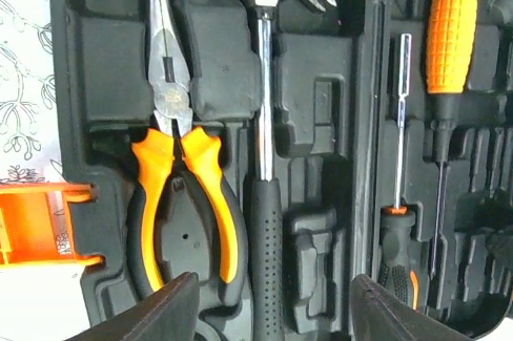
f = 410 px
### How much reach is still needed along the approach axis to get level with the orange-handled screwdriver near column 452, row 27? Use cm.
15.6

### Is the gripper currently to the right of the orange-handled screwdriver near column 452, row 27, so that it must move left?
No.

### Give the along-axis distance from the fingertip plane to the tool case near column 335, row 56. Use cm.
12.1

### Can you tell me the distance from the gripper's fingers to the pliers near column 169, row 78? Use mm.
101

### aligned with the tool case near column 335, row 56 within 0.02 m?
No.

